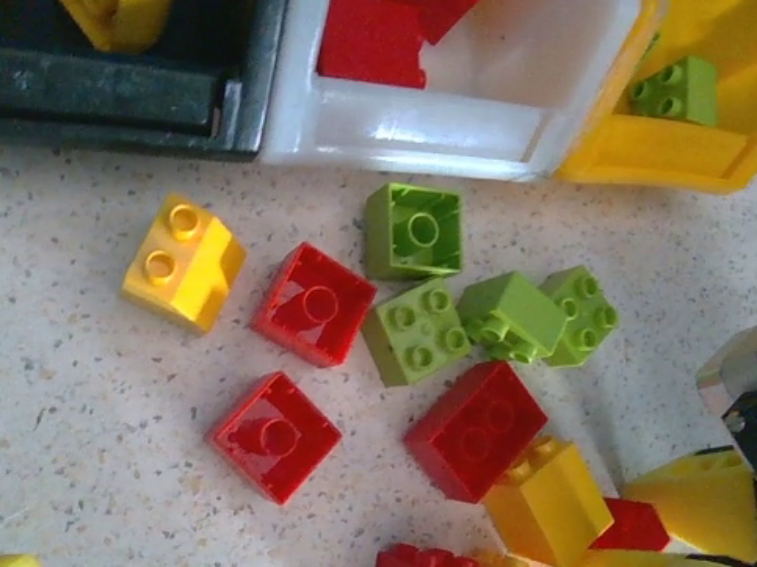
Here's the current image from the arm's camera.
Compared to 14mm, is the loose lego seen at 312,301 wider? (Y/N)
Y
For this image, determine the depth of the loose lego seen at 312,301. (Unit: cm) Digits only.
21
